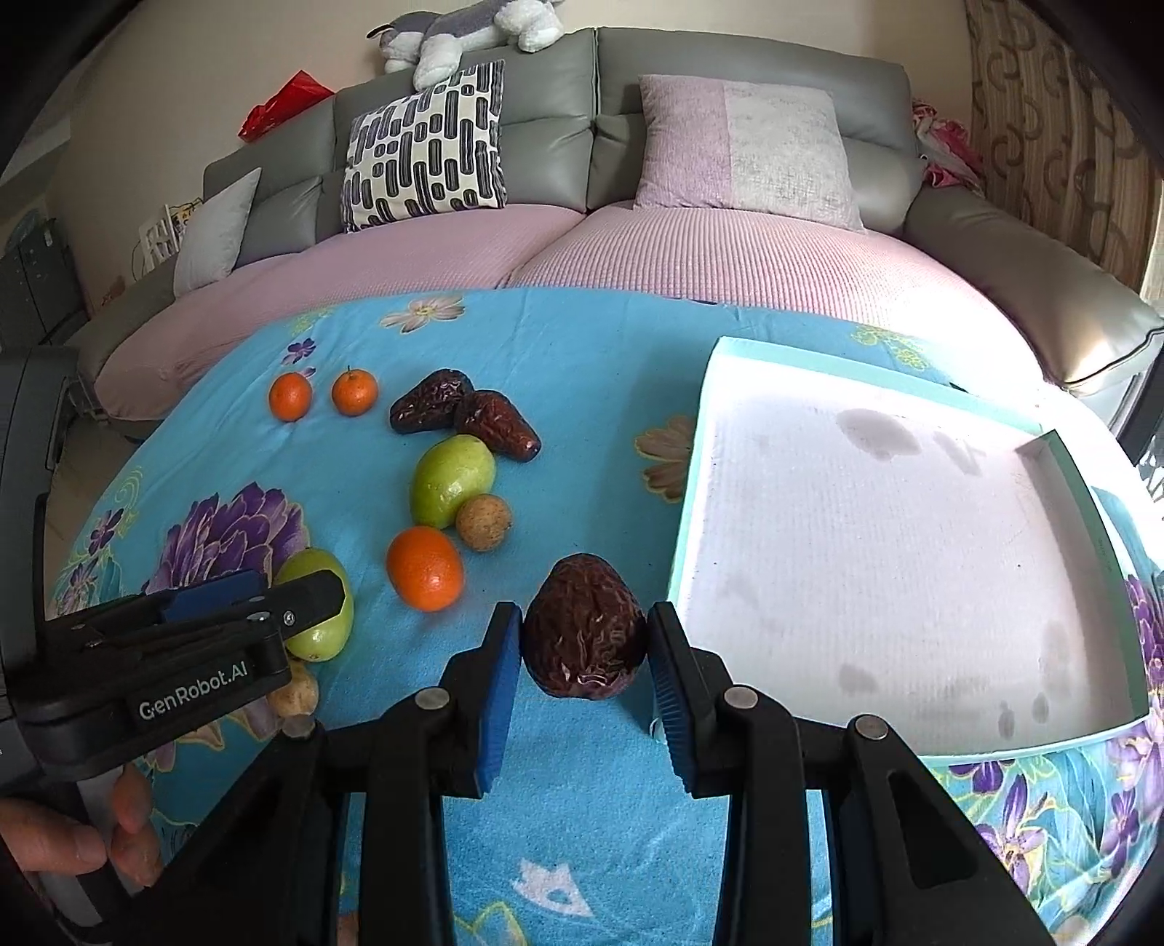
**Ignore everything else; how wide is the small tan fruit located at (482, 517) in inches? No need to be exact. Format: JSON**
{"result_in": 1}

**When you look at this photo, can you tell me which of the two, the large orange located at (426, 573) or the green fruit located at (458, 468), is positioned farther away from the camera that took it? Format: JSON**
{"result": "green fruit"}

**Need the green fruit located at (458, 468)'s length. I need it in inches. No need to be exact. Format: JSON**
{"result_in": 2}

